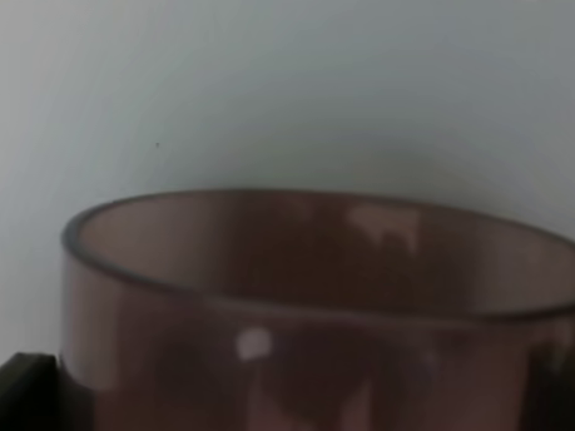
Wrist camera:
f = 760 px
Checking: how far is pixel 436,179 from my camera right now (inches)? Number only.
5.8
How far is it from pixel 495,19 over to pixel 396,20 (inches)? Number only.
0.7
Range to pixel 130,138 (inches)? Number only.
5.5
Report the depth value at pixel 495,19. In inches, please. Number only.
5.6
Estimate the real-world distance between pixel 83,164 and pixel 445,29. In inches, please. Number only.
2.8
